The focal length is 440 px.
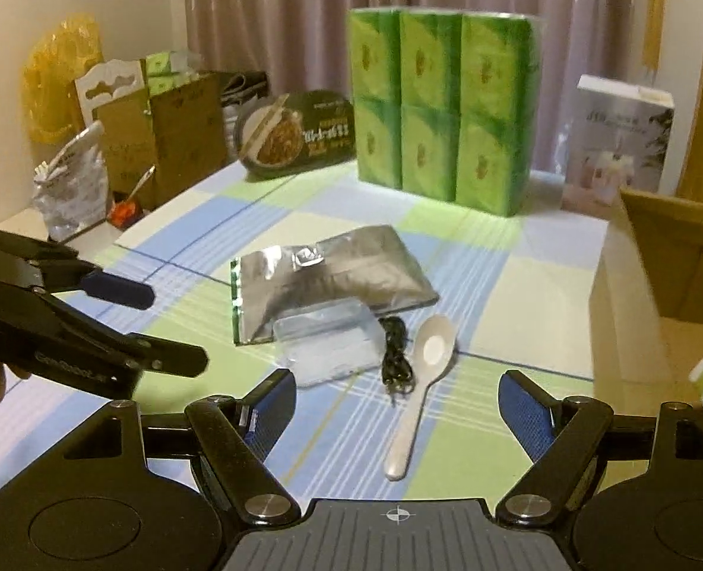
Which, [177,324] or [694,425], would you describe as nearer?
[694,425]

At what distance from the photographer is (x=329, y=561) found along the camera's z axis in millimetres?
48

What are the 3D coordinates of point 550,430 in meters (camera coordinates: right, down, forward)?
(0.044, 0.033, 0.088)

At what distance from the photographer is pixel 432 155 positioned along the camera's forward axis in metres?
0.563

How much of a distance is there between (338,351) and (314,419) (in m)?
0.074

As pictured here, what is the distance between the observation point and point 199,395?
337mm

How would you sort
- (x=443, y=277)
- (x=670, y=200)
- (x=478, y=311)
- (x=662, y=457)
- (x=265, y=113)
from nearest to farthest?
(x=662, y=457)
(x=670, y=200)
(x=478, y=311)
(x=443, y=277)
(x=265, y=113)

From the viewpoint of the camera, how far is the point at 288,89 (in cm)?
164.1

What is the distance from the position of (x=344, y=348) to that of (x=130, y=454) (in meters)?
0.313

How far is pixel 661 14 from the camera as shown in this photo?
25.74 inches

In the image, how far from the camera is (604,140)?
475mm

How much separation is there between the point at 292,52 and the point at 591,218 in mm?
1441

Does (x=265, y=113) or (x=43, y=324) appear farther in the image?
(x=265, y=113)

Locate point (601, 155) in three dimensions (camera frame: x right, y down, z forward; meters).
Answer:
(0.316, -0.166, 0.487)

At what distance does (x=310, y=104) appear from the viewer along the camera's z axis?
0.662m

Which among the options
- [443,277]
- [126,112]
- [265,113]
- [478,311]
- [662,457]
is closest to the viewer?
[662,457]

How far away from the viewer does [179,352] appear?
0.742ft

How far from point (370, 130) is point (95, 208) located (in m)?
0.918

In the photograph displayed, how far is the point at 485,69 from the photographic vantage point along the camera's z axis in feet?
1.494

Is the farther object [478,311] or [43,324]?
[478,311]

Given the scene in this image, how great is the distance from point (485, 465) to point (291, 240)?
0.348 metres

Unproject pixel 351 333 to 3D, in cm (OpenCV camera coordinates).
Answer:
(0.0, 4.2, 39.2)

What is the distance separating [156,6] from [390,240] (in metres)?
1.887
